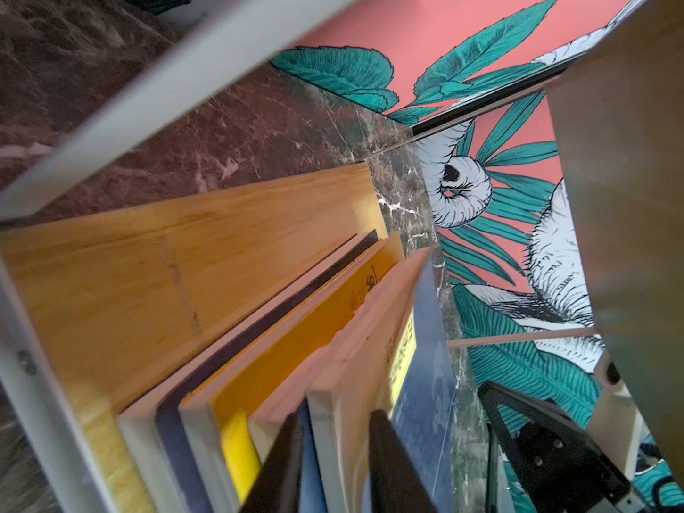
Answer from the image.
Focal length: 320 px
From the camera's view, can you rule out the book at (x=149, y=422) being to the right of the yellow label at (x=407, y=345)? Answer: yes
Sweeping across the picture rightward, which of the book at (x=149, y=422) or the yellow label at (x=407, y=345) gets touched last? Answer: the yellow label
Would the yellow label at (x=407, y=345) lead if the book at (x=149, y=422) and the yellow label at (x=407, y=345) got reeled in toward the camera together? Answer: no
